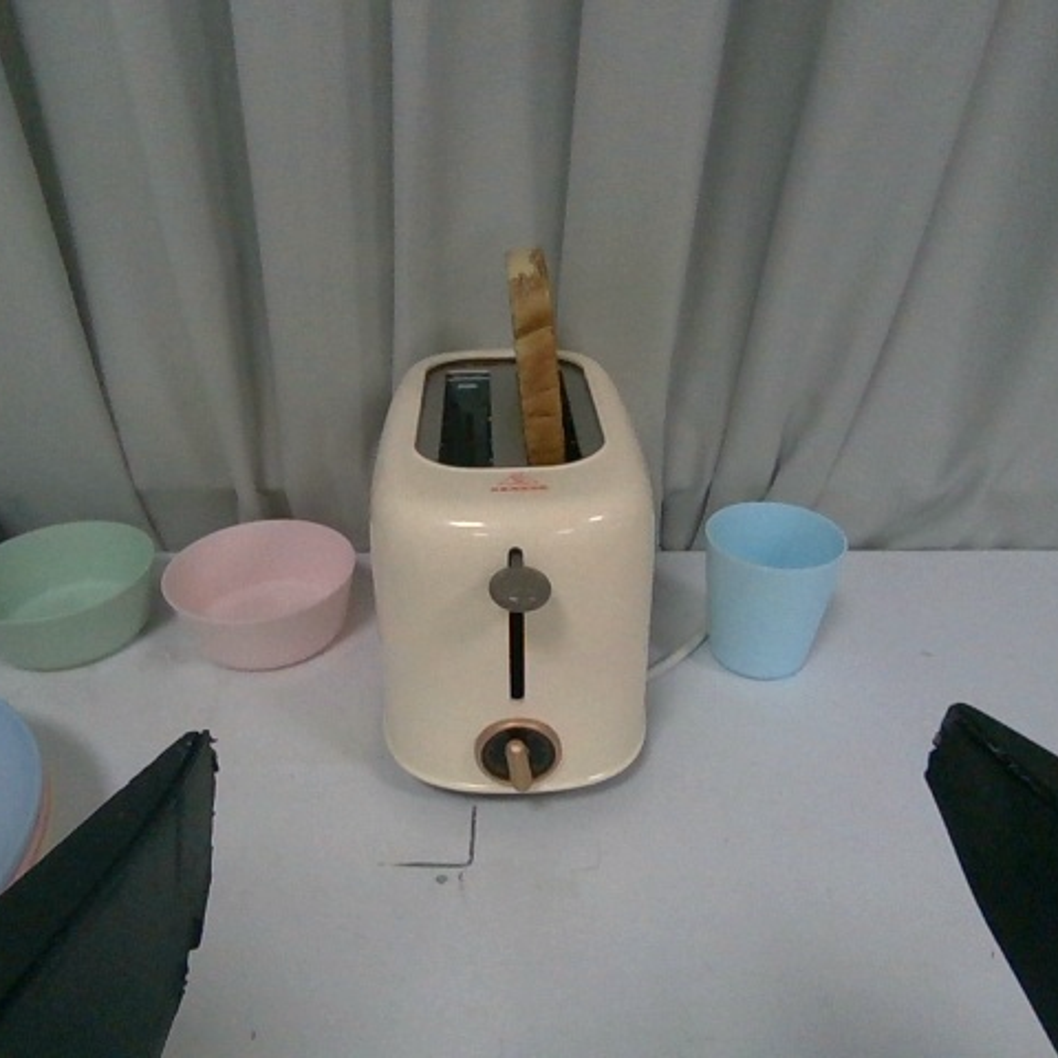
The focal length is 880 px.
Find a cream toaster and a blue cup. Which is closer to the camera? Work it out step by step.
Cream toaster: at (512, 567), depth ≈ 35.7 cm
Blue cup: at (776, 607), depth ≈ 47.4 cm
Comparison: 35.7 < 47.4
Closer: cream toaster
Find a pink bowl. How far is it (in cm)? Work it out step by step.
Pixel: (261, 589)
Edges: (164, 595), (347, 595)
Span in pixels = 347 - 164 = 183 px
Physical span ≈ 11.4 cm
Distance from the camera = focal length * physical span / span in pixels = 880 * 11.4 / 183 = 54.8 cm
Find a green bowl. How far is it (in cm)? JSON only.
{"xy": [56, 596], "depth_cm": 59.1}
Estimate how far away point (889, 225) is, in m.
0.481
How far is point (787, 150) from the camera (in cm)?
47.8
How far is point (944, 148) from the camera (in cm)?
46.0
